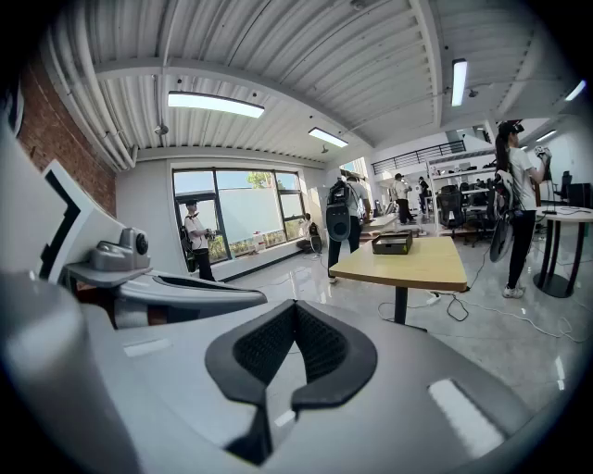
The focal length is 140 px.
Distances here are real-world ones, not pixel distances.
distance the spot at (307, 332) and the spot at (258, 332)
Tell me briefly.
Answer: Roughly 1.6 in.
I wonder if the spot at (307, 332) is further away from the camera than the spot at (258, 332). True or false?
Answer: True
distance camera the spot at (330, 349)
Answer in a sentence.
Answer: It's roughly 2.8 in from the lens.
